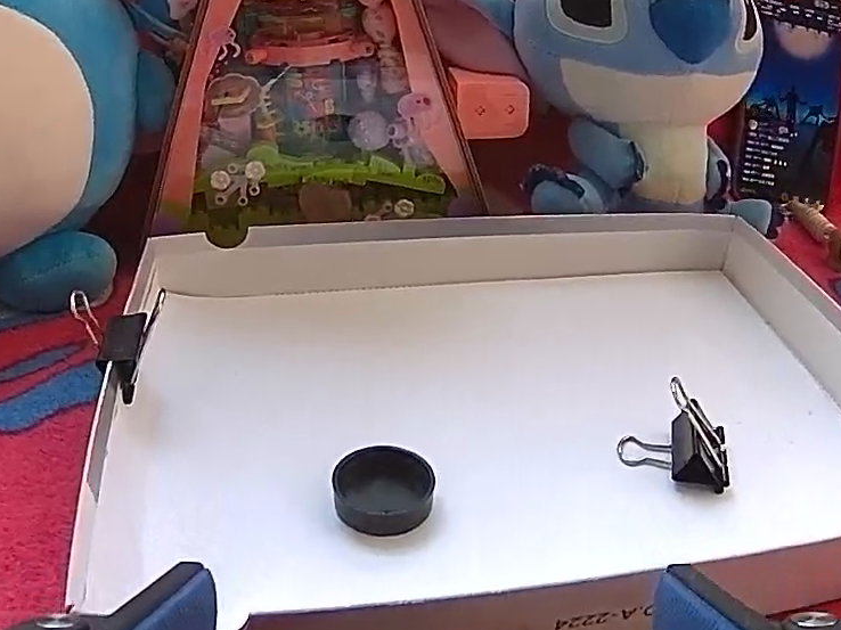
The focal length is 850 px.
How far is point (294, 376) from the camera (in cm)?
34.8
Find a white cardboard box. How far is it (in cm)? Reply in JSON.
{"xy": [504, 349], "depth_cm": 37.5}
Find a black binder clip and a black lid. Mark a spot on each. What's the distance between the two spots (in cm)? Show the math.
Black binder clip: at (694, 457), depth ≈ 29.9 cm
Black lid: at (384, 488), depth ≈ 28.3 cm
Offset in the image plane ≈ 11.1 cm
Depth offset = 29.9 - 28.3 = 1.6 cm
Total distance = √(offset in the image plane² + depth offset²) = √(11.1² + 1.6²) = 11.2 cm
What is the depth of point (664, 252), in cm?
43.6
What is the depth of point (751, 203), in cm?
47.5
